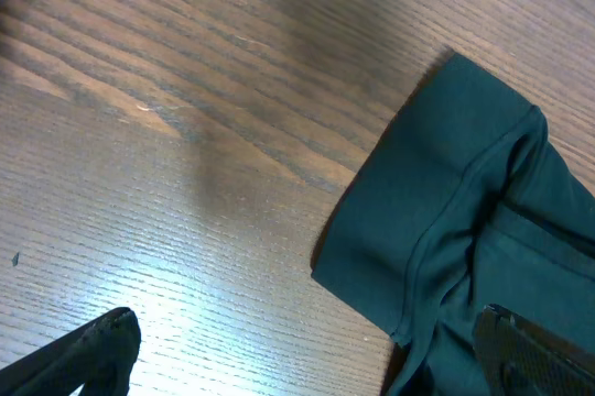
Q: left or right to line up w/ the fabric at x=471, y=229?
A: right
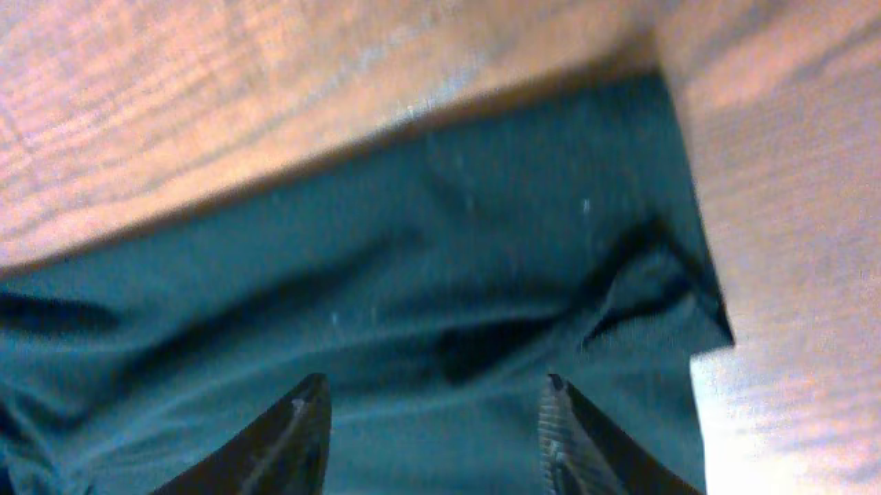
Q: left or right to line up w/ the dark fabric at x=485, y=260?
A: right
